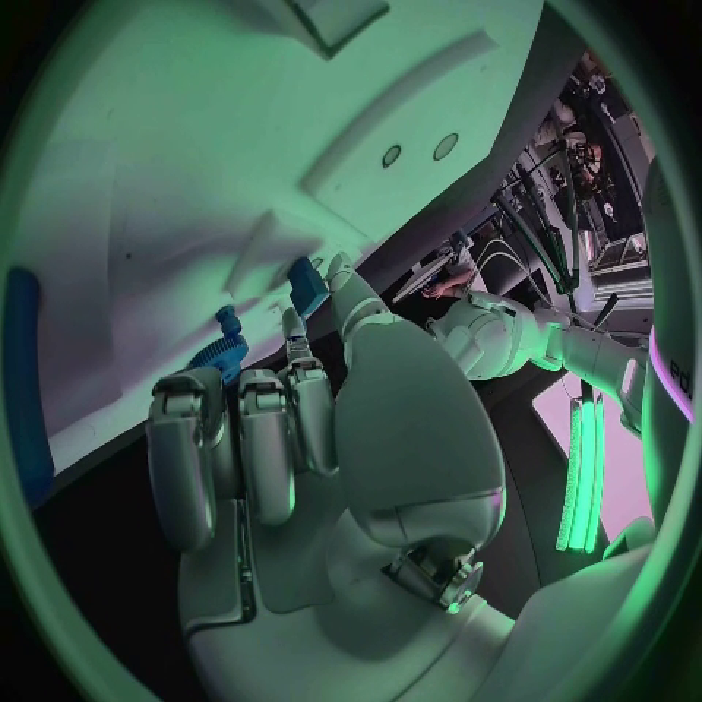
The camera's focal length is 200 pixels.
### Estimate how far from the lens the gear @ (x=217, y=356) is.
5.5 inches.

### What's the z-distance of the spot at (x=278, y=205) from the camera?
3.1 inches.

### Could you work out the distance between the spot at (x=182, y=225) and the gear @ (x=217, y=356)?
4.2 inches.

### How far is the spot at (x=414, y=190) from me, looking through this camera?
5.1 inches.

